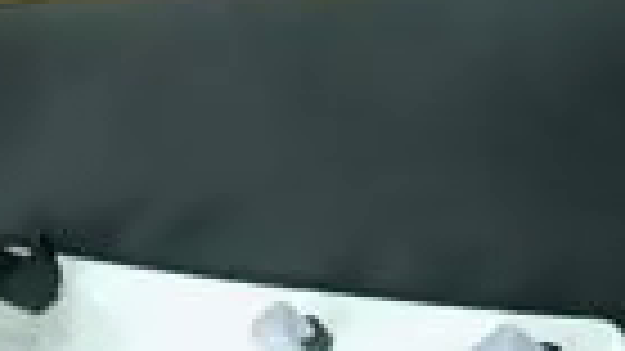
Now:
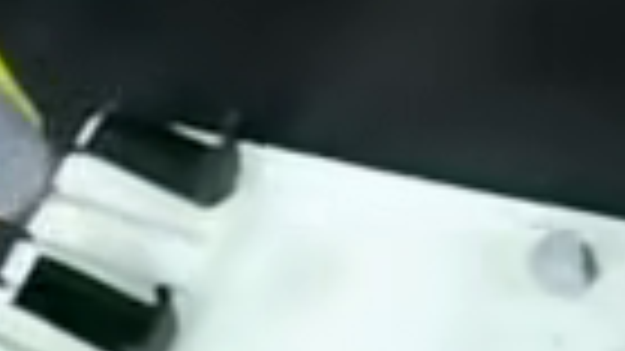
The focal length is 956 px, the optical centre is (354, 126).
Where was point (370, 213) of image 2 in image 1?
[160, 307]
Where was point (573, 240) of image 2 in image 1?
[293, 312]
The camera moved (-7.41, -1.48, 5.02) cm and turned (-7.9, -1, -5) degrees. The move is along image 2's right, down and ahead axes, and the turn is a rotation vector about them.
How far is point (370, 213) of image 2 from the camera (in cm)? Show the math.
In image 1: (160, 307)
Lens distortion: small
With the camera's turn undone = (160, 307) rotated by (7.9, 1, 5) degrees = (171, 156)
Parallax in x = 171 - 370 = -199 px
Pixels from centre = 171 - 354 = -183 px
Depth = (focal length * move right - pixels from centre * move ahead) / parallax = (956 * (-7.41) - (-183) * 5.02) / (-199) = (-7083.96 - (-918.66)) / (-199) = -6165.3 / (-199) = 31.0 cm
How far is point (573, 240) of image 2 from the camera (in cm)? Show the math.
In image 1: (293, 312)
Lens distortion: small
With the camera's turn undone = (293, 312) rotated by (7.9, 1, 5) degrees = (301, 173)
Parallax in x = 301 - 573 = -272 px
Pixels from centre = 301 - 354 = -53 px
Depth = (focal length * move right - pixels from centre * move ahead) / parallax = (956 * (-7.41) - (-53) * 5.02) / (-272) = (-7083.96 - (-266.06)) / (-272) = -6817.9 / (-272) = 25.1 cm
